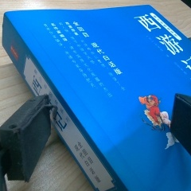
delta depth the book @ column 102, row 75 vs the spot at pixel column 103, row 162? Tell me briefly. The gap is 0.029 metres.
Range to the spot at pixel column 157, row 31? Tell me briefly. I'd estimate 0.175 metres.
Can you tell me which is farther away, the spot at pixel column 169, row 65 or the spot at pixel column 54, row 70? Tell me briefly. The spot at pixel column 169, row 65.
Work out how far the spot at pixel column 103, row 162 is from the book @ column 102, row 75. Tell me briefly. Best guess: 0.052 metres.
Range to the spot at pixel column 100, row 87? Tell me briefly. About 0.103 metres from the camera.
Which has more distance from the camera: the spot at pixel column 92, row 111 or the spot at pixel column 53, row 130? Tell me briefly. That's the spot at pixel column 53, row 130.
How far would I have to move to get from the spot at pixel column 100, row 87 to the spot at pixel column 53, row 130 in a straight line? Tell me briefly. That's roughly 0.049 metres.
